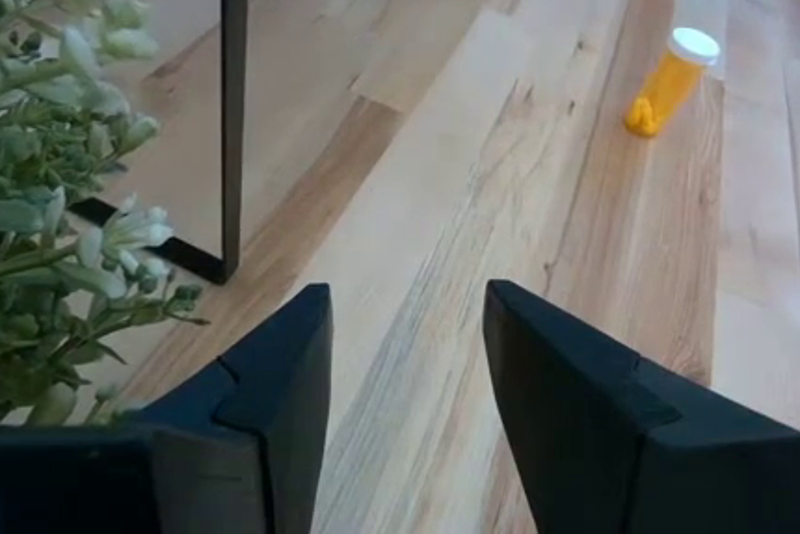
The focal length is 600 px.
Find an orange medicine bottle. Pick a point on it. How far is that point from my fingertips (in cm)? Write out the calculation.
Where the fingertips would meet: pixel (408, 310), depth ≈ 11.0 cm
Orange medicine bottle: pixel (694, 51), depth ≈ 31.9 cm
Forward = object depth - fingertip depth = 31.9 - 11.0 = 20.9 cm
Right of the fingertips ≈ 17.3 cm
Down from the fingertips ≈ -10.1 cm
Straight-line distance = √(forward² + right² + down²) = √(20.9² + 17.3² + (-10.1)²) = 29.0 cm
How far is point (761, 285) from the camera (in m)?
0.298
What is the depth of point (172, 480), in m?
0.039
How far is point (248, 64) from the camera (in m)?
0.346
